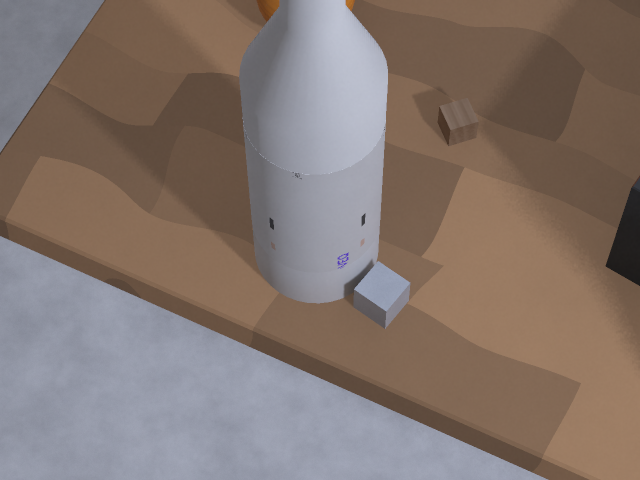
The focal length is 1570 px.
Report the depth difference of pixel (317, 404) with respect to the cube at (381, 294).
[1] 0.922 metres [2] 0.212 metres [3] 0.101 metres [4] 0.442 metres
1

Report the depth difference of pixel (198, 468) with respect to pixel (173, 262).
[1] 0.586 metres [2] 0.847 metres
2

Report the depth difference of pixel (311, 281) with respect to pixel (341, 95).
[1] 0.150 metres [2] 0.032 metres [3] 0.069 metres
1

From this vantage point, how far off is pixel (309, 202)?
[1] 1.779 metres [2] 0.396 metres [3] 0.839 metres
3

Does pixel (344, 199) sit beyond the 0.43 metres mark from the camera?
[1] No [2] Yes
2

